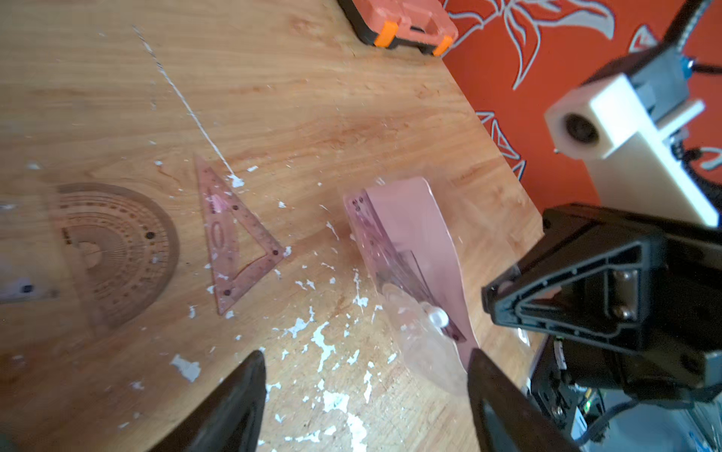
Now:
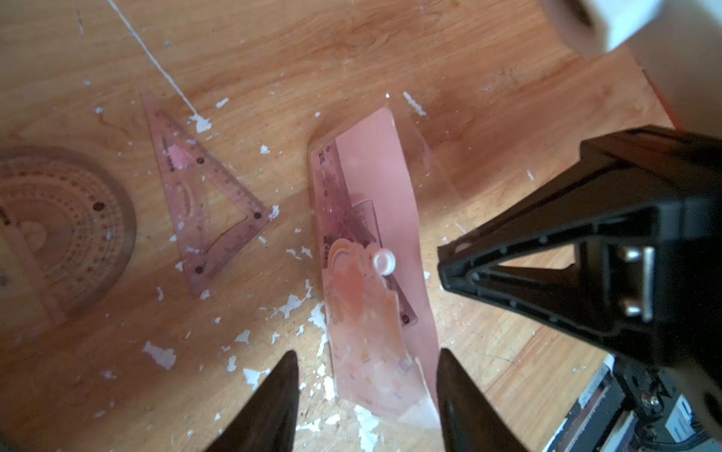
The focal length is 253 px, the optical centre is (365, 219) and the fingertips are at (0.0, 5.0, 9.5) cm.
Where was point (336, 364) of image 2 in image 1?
[333, 379]
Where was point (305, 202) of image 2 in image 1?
[311, 246]
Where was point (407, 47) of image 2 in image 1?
[377, 147]
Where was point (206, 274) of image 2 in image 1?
[233, 297]
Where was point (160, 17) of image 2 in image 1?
[212, 106]
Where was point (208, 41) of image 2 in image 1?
[245, 127]
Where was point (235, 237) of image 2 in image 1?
[257, 268]
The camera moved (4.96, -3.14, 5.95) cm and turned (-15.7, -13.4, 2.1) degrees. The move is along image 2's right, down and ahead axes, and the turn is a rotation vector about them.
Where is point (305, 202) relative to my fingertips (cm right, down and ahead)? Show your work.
Same point in image 1: (311, 246)
Lens distortion: small
Corrected for the turn = (311, 246) rotated by (15.7, 13.4, -2.1) degrees = (371, 177)
Parallax in x = 371 - 305 = 66 px
Pixels from centre = 371 - 365 = 6 px
Depth = (focal length × move right - pixels from centre × move ahead) / parallax = (253 × 4.96 - 6 × 5.95) / 66 = (1254.88 - 35.7) / 66 = 1219.18 / 66 = 18.5 cm
Right of the camera = (x - centre x) × depth / focal length = (305 - 365) × 18.5 / 253 = -4.4 cm
Down from the camera = (y - centre y) × depth / focal length = (202 - 219) × 18.5 / 253 = -1.2 cm
Offset = (right, down, depth) - fingertips = (-4.4, -1.2, 18.5) - (0.0, 5.0, 9.5) = (-4.4, -6.2, 9.0) cm
Between the fingers? no
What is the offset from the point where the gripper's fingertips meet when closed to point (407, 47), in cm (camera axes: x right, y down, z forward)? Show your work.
Same point in image 1: (377, 147)
Lens distortion: small
Corrected for the turn = (377, 147) rotated by (15.7, 13.4, -2.1) degrees = (440, 56)
Parallax in x = 440 - 407 = 33 px
Pixels from centre = 440 - 365 = 75 px
Depth = (focal length × move right - pixels from centre × move ahead) / parallax = (253 × 4.96 - 75 × 5.95) / 33 = (1254.88 - 446.25) / 33 = 808.63 / 33 = 24.5 cm
Right of the camera ≈ 4.1 cm
Down from the camera ≈ -15.6 cm
Offset = (right, down, depth) - fingertips = (4.1, -15.6, 24.5) - (0.0, 5.0, 9.5) = (4.1, -20.6, 15.0) cm
Between the fingers? no
